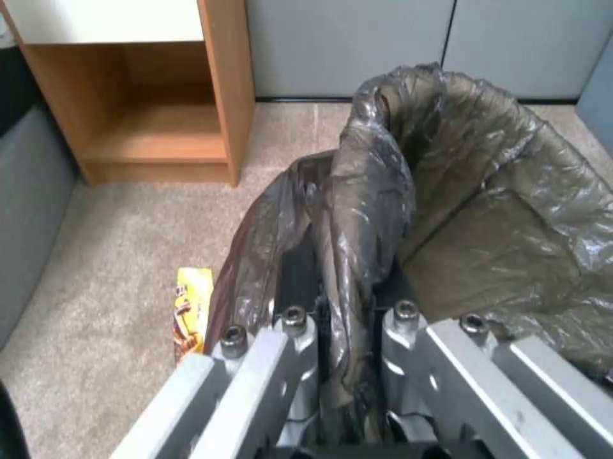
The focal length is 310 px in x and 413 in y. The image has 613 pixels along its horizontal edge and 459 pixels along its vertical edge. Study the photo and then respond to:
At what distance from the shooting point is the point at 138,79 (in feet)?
3.229

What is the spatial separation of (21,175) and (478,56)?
44.60 inches

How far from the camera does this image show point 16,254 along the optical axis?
0.613 meters

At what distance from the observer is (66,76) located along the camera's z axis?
0.732 metres

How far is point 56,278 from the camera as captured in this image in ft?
2.157

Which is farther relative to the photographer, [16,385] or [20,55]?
[20,55]

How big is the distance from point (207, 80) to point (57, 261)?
0.557 meters

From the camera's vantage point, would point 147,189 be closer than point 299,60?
Yes

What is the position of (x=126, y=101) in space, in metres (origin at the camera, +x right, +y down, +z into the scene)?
(-0.528, -0.293, 0.922)

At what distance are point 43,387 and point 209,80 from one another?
28.67 inches

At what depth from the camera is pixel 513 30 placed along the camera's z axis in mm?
838

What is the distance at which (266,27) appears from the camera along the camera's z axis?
88.9 centimetres

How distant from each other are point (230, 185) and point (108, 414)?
1.491 ft

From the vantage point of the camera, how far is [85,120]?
79.7 centimetres

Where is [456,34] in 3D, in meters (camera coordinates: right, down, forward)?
(0.416, -0.412, 0.858)

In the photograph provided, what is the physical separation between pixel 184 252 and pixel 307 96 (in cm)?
54.7

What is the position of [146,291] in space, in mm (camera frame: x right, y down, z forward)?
(-325, 88, 641)

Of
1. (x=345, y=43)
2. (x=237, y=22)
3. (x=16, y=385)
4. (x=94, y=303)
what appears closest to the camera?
(x=16, y=385)

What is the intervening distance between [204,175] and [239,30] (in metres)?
0.286

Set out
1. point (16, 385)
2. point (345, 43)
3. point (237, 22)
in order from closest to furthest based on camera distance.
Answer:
point (16, 385) → point (237, 22) → point (345, 43)

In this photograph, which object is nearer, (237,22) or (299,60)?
(237,22)

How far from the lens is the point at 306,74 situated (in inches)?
37.84

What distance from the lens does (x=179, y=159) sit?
78.2 cm
